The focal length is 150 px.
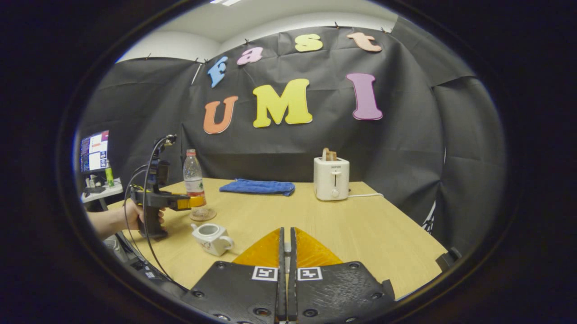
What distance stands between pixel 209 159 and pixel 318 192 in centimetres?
81.3

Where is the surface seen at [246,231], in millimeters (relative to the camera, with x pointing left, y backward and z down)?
(110, -313, 184)

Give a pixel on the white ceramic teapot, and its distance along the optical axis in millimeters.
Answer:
(211, 237), 195 millimeters

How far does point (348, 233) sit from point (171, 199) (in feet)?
1.417

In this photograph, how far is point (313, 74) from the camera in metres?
0.646

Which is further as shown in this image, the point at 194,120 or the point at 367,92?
the point at 194,120

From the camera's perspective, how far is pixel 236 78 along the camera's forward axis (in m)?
0.820

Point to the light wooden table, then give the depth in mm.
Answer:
(342,233), 285 mm

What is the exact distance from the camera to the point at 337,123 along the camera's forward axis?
641mm

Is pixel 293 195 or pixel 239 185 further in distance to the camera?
pixel 239 185

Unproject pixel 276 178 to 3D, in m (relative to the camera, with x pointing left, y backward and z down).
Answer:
(0.078, -0.801, 0.078)

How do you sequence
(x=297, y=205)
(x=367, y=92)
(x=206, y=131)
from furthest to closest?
(x=206, y=131) > (x=367, y=92) > (x=297, y=205)

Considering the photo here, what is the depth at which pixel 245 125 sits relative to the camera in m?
0.820

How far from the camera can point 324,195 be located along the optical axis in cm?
50.1

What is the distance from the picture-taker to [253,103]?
2.609 feet

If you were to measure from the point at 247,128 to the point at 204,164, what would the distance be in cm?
46.4

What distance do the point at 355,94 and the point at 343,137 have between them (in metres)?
0.260

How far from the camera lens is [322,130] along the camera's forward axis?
67.5 cm

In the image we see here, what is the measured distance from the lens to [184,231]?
26.0 centimetres
